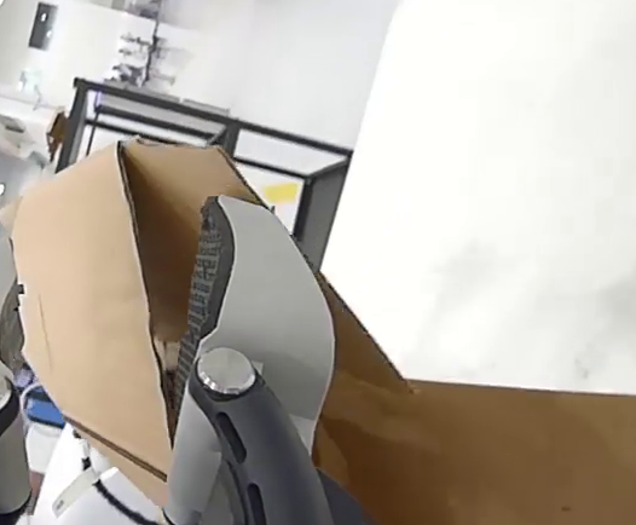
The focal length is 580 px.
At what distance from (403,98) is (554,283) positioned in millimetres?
314

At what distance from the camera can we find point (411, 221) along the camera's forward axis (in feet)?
1.993

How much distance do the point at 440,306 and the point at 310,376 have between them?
1.462ft

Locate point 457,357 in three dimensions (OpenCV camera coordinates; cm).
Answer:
(10.1, 7.2, 50.0)

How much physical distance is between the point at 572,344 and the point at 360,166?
386mm

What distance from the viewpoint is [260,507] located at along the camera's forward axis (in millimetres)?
75

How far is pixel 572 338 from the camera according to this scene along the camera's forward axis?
15.94 inches

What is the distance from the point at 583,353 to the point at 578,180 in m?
0.110

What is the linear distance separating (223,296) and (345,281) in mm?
610

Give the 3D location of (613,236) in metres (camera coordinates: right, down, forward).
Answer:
(0.165, -0.016, 0.393)

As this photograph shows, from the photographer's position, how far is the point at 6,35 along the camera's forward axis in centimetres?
512.8

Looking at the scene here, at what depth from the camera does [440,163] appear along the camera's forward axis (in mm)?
578

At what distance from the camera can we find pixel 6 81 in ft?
17.249

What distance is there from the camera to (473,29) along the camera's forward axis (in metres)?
0.570

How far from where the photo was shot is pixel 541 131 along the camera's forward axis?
466 mm

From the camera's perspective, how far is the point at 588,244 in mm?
408

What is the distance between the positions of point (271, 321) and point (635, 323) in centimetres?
31.6

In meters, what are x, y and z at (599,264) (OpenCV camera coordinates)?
(0.159, 0.000, 0.398)
